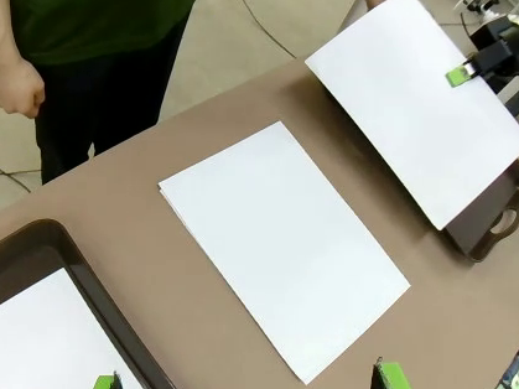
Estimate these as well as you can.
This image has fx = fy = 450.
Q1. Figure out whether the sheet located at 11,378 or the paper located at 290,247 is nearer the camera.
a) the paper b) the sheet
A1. b) the sheet

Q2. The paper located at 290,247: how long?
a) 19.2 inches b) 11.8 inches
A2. b) 11.8 inches

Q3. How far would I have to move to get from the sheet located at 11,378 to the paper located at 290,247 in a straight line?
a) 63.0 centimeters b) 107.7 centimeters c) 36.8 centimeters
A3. c) 36.8 centimeters

